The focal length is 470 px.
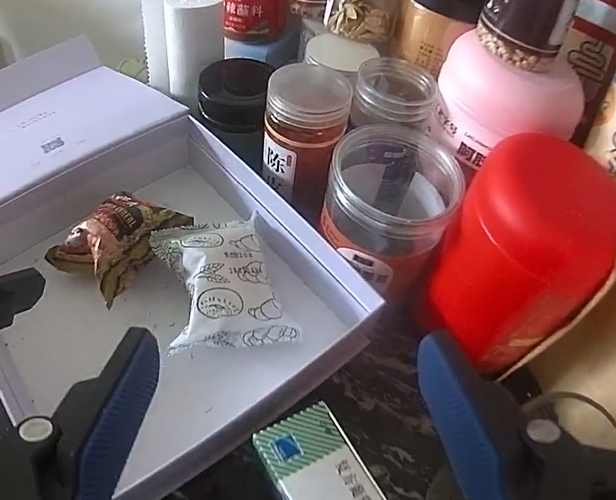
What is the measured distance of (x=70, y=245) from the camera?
0.981ft

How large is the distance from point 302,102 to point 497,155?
0.429ft

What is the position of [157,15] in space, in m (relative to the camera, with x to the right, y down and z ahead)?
(-0.128, -0.199, 0.349)

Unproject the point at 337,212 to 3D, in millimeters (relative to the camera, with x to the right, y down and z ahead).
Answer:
(18, -23, 284)

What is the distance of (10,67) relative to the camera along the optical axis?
1.438 feet

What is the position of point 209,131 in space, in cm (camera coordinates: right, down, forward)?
(-7.7, -9.2, 35.4)

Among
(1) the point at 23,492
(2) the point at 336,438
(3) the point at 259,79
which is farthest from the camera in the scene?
(3) the point at 259,79

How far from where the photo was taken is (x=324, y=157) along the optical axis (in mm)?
325

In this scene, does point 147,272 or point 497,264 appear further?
point 147,272

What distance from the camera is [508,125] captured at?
26.8 centimetres

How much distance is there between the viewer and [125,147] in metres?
0.34

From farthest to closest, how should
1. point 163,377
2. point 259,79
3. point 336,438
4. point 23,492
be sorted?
point 259,79
point 163,377
point 336,438
point 23,492

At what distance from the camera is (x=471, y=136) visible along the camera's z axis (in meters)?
0.29

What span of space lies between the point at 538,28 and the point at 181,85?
0.976 feet

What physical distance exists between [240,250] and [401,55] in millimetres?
209

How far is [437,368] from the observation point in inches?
4.14

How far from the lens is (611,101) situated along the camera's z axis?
0.861 ft

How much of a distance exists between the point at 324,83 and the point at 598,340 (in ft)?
0.80

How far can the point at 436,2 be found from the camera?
12.13 inches

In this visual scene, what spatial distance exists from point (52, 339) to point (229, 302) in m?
0.14

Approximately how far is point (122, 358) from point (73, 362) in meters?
0.23

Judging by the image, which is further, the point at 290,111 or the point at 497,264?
the point at 290,111

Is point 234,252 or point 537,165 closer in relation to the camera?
point 537,165
